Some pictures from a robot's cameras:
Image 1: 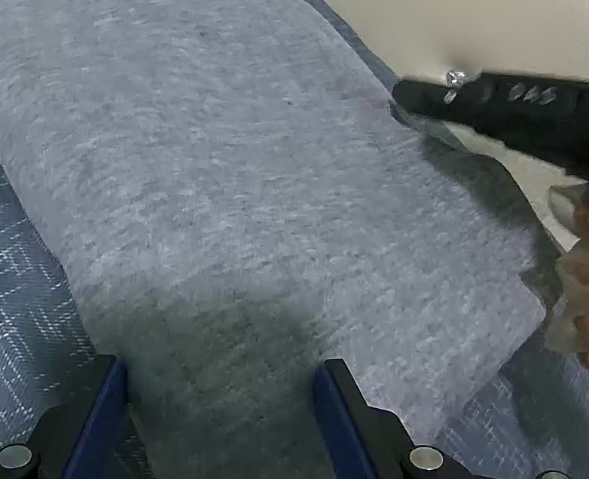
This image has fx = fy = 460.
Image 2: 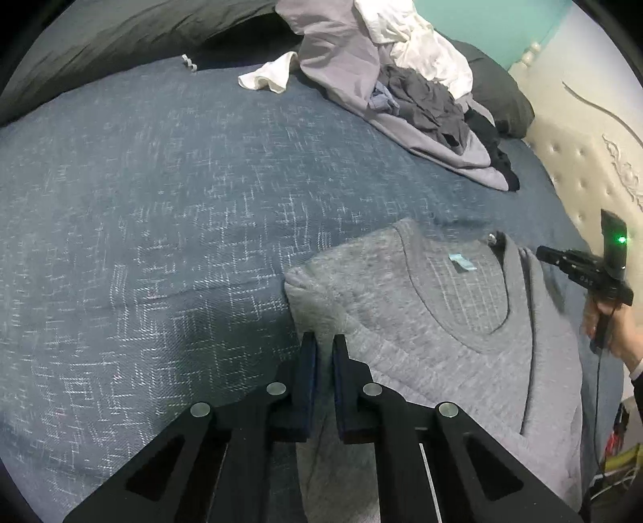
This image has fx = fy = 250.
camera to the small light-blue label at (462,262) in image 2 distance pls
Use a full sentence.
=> The distance from the camera to the small light-blue label at (462,262) in image 2 is 211 mm.
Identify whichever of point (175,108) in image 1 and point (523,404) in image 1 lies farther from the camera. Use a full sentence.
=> Of the two, point (175,108) in image 1 and point (523,404) in image 1, the farther is point (523,404) in image 1.
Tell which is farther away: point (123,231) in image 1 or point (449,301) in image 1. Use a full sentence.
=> Of the two, point (123,231) in image 1 and point (449,301) in image 1, the farther is point (449,301) in image 1.
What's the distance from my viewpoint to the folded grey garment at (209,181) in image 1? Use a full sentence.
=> The distance from the camera to the folded grey garment at (209,181) in image 1 is 154 mm.
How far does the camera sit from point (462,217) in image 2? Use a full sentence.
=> As far as I can tell, point (462,217) in image 2 is 257 mm from the camera.
